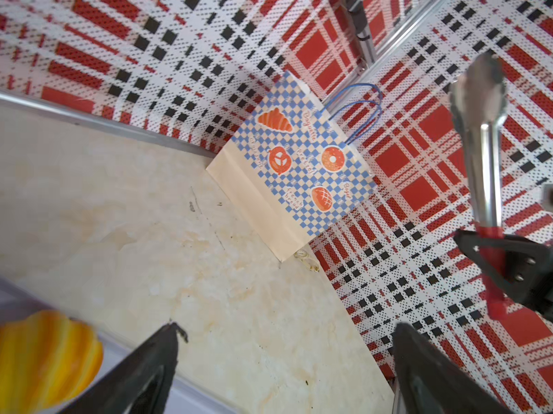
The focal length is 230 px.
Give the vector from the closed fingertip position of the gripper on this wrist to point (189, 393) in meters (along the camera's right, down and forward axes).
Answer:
(-0.102, 0.151, 0.179)

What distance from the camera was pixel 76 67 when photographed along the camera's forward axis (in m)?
0.381

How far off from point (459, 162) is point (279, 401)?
643 millimetres

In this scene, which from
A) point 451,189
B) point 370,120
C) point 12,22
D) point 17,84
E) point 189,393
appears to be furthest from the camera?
point 370,120

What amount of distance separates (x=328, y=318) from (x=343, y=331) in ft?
0.194

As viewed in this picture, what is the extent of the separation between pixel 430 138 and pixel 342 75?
0.300 metres

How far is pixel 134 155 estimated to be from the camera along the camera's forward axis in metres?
0.425

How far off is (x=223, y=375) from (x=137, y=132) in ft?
1.436

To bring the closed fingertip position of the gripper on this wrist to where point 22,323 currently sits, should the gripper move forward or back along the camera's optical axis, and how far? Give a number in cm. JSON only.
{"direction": "forward", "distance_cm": 9.5}

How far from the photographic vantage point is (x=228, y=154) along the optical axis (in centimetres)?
51.5

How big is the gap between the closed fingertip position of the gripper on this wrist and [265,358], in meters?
0.336

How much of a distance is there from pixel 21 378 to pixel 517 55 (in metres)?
0.934

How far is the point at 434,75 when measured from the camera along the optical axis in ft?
1.990

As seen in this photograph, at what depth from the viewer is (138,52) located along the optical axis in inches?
15.90

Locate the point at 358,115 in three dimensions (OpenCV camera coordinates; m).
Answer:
(0.257, -0.266, 0.713)

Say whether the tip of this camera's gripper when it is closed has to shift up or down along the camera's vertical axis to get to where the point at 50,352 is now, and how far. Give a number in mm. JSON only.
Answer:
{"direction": "down", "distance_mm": 53}

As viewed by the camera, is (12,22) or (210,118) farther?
(210,118)

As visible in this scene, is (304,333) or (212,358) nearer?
(212,358)

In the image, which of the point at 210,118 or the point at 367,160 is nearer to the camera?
the point at 210,118

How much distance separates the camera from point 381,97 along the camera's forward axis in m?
0.678

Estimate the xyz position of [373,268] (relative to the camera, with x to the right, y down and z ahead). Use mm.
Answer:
(292, 174, 690)

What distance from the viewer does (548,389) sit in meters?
0.495

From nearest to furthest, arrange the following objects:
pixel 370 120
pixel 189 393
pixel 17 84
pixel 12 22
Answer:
pixel 189 393, pixel 12 22, pixel 17 84, pixel 370 120

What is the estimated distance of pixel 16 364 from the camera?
0.173 meters

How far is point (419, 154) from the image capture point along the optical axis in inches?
24.65

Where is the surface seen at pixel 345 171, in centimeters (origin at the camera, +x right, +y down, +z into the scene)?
(13.5, -6.4, 44.9)

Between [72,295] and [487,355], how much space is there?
827mm
